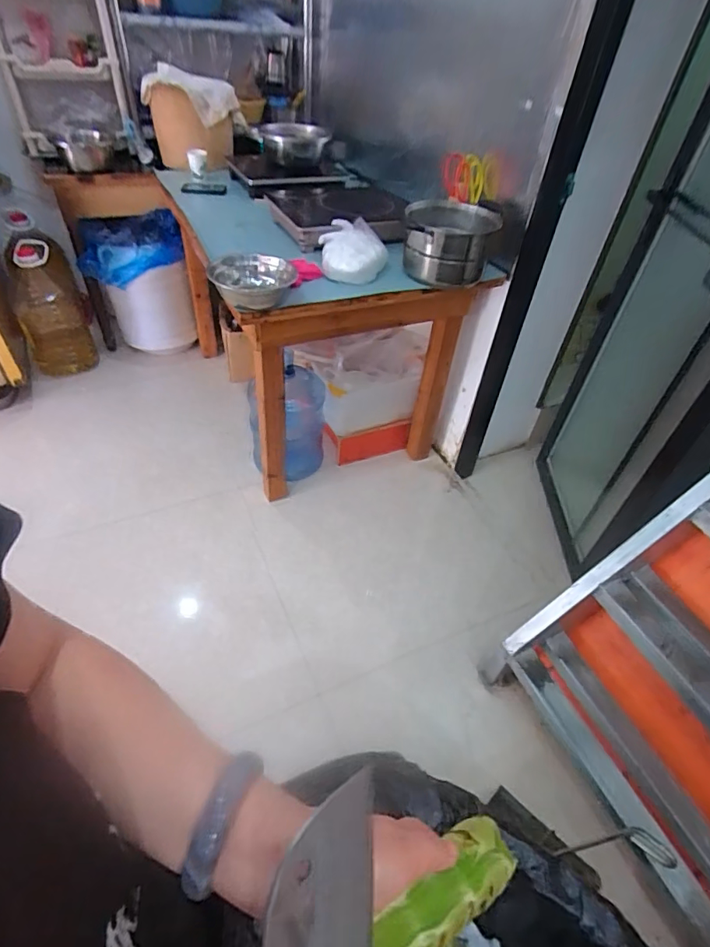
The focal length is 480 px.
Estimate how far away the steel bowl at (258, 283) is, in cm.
117.7
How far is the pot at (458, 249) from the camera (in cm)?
135.8
